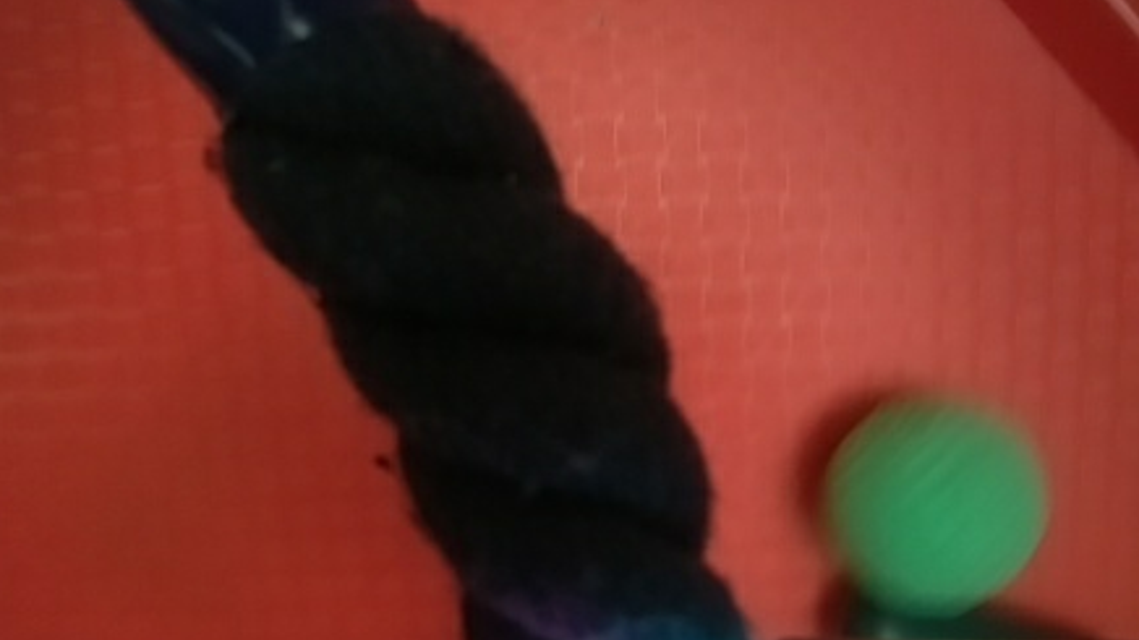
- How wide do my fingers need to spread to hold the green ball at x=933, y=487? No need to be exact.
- 5 centimeters.
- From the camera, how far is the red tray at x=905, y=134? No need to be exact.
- 18 centimeters.
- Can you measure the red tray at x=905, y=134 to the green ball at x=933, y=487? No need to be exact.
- 8 centimeters.
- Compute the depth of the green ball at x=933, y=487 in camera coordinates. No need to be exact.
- 19 centimeters.
